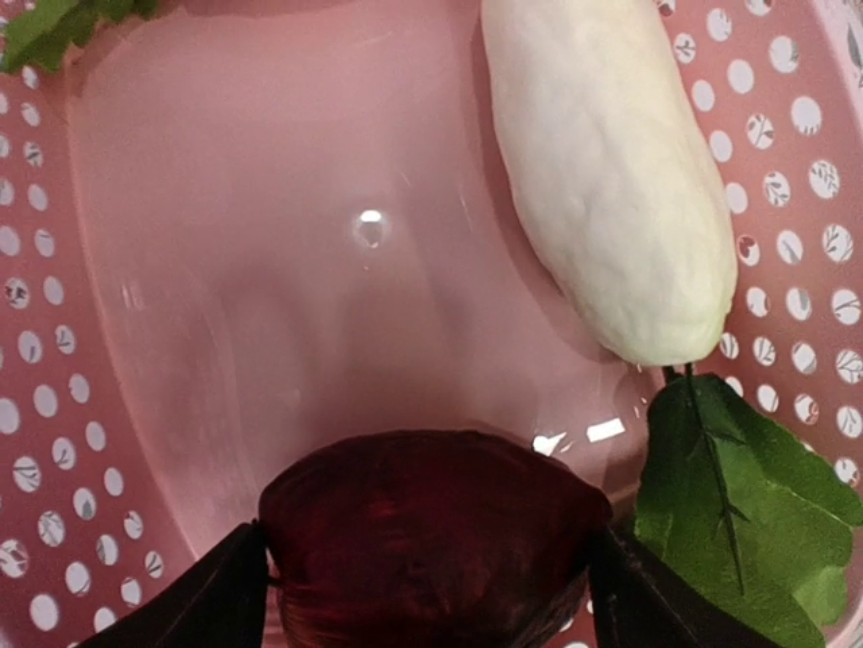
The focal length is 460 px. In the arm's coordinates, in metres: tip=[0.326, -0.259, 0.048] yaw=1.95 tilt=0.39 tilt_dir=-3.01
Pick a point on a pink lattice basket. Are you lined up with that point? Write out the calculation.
Pink lattice basket: at (267, 259)
Spot straight below the gripper: (428, 551)
Gap right in the picture ~ -0.042 m
Gap up in the picture ~ 0.066 m
Picture right, in the arm's axes = (cos(yaw), sin(yaw)) = (cos(1.95), sin(1.95)) = (-0.370, 0.929)
Picture up, in the arm's axes = (-sin(yaw), cos(yaw)) = (-0.929, -0.370)
Move = gap right * picture right + gap up * picture up = -0.042 * (-0.370, 0.929) + 0.066 * (-0.929, -0.370) = (-0.046, -0.063) m
Goal = tip + move = (0.326, -0.259) + (-0.046, -0.063) = (0.280, -0.322) m
Distance to move = sqrt((-0.046)**2 + (-0.063)**2) = 0.078 m
Lined up (within 0.02 m)? 0.078 >= 0.02, so no
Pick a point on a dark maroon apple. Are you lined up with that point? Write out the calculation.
Dark maroon apple: at (424, 539)
Spot straight below the gripper: (428, 551)
Gap right in the picture ~ -0.002 m
Gap up in the picture ~ 0.012 m
Picture right, in the arm's axes = (cos(yaw), sin(yaw)) = (cos(1.95), sin(1.95)) = (-0.370, 0.929)
Picture up, in the arm's axes = (-sin(yaw), cos(yaw)) = (-0.929, -0.370)
Move = gap right * picture right + gap up * picture up = -0.002 * (-0.370, 0.929) + 0.012 * (-0.929, -0.370) = (-0.010, -0.006) m
Goal = tip + move = (0.326, -0.259) + (-0.010, -0.006) = (0.316, -0.265) m
Distance to move = sqrt((-0.010)**2 + (-0.006)**2) = 0.012 m
Lined up (within 0.02 m)? 0.012 < 0.02, so yes
